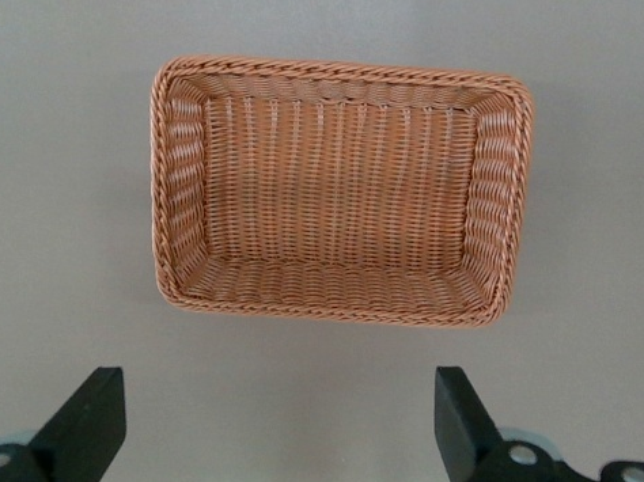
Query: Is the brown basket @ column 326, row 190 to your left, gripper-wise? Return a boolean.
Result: false
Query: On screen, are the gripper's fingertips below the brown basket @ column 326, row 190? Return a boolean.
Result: true
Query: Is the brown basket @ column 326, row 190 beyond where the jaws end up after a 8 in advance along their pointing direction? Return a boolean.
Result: true
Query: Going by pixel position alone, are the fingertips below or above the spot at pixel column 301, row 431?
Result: above
